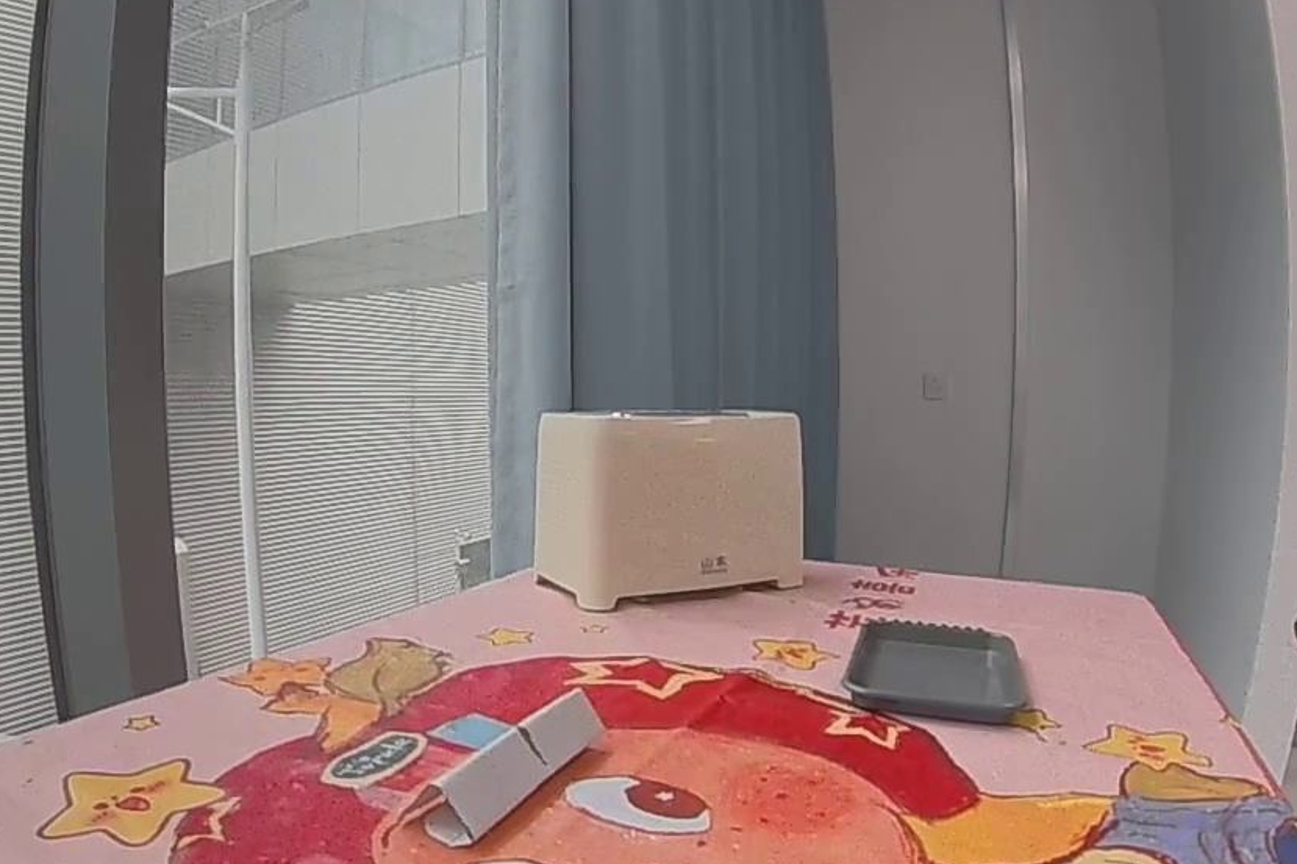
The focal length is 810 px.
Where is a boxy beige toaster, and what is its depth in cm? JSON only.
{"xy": [661, 503], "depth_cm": 67.6}
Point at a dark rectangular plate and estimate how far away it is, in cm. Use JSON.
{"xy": [985, 686], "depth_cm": 44.3}
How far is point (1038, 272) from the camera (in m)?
2.285
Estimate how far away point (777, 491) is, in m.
0.725
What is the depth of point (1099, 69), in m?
2.068
